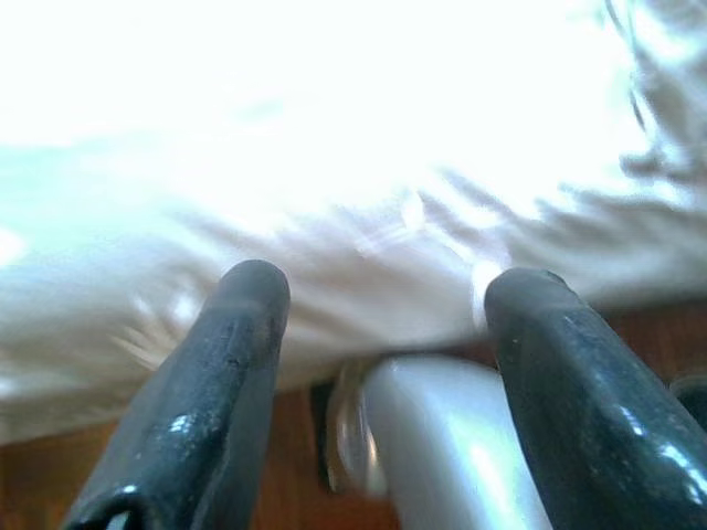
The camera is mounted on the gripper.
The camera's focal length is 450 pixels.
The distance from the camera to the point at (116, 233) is 8 inches.
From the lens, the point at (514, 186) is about 9 inches away.
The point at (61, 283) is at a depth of 9 inches.
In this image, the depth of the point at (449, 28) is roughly 8 inches.
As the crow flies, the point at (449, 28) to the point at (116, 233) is 7 inches.
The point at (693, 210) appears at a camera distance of 9 inches.
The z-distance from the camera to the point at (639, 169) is 9 inches.
